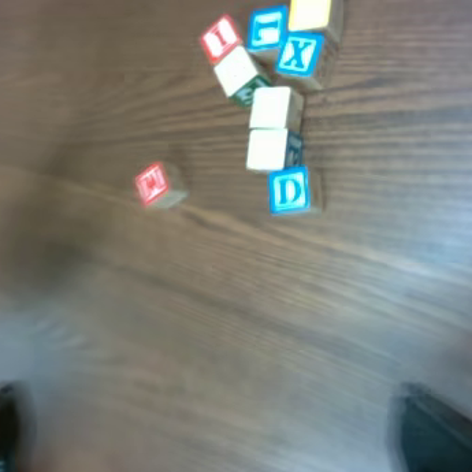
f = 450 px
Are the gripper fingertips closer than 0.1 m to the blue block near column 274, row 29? No
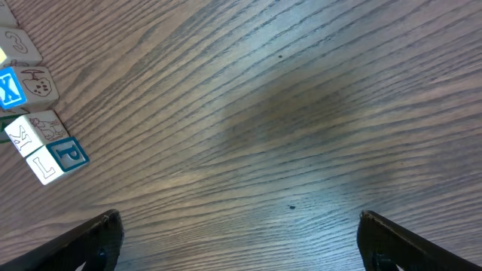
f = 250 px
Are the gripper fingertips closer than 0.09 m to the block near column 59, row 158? No
